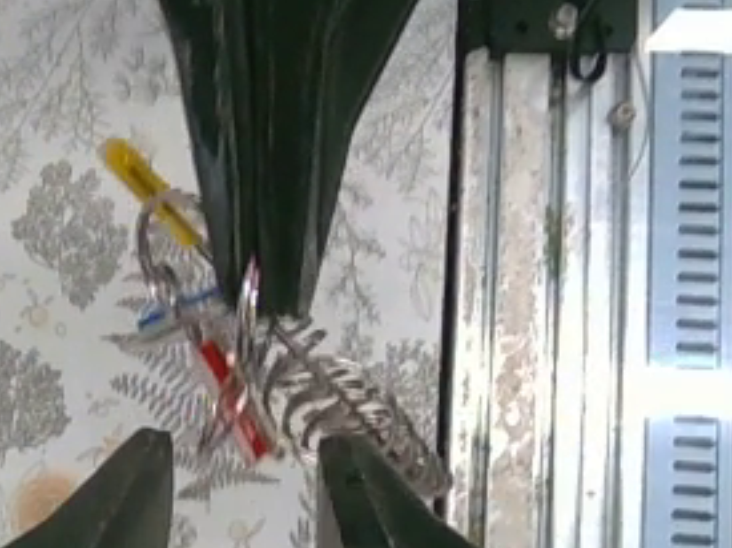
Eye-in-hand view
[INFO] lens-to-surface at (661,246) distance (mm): 505
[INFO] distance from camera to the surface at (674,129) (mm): 516
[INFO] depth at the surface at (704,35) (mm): 525
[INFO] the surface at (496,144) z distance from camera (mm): 514
